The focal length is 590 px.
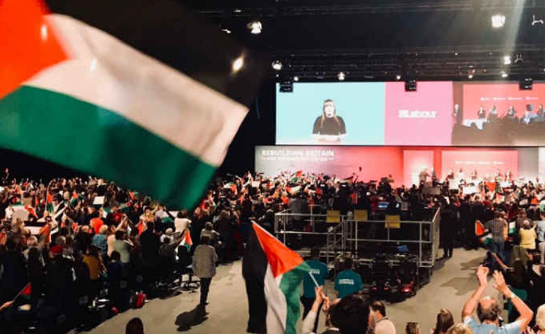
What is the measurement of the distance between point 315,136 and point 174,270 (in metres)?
16.0

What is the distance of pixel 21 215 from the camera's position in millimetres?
12222

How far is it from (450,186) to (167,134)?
79.0 ft

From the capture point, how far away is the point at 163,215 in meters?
13.4

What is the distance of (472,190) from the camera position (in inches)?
750

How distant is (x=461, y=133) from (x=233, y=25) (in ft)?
44.2

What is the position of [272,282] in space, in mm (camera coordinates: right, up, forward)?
(-3, -892, 4535)

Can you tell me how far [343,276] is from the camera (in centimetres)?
788

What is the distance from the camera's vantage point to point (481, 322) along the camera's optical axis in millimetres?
4865

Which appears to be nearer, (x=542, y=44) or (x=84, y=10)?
(x=84, y=10)

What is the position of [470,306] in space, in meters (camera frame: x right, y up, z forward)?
(1.59, -1.12, 4.74)

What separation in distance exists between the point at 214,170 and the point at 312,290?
5.36m

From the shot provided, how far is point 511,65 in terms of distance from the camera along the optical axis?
2215 cm

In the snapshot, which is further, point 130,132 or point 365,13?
point 365,13

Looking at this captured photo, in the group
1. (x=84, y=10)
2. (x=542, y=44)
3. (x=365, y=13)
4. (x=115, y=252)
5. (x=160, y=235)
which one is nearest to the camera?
(x=84, y=10)

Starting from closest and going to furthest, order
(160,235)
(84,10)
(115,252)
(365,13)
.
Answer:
(84,10) → (115,252) → (160,235) → (365,13)

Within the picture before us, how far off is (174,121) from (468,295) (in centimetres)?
939

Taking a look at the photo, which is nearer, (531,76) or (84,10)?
(84,10)

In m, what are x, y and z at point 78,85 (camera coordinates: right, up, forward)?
(-0.92, 0.39, 2.77)

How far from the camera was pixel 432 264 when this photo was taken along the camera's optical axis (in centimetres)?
1212

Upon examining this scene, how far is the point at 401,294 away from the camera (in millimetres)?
10779

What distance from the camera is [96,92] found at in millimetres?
2773

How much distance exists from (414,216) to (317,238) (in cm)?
304
